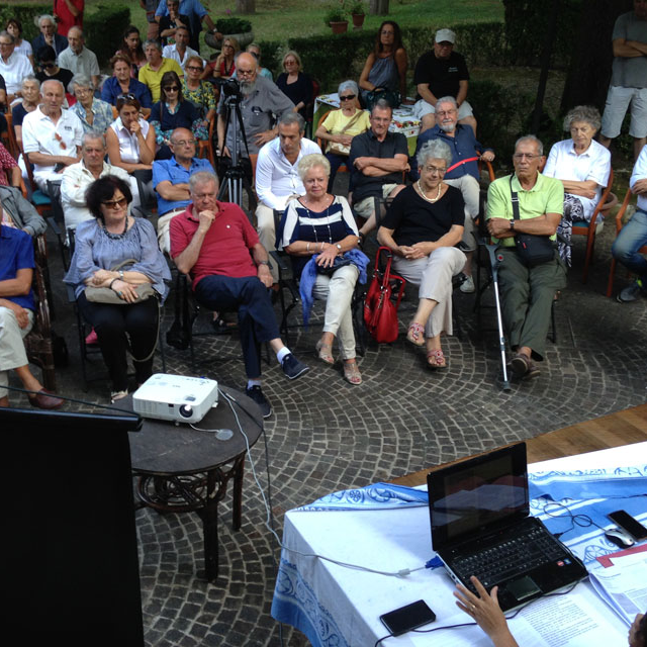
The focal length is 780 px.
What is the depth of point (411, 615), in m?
2.258
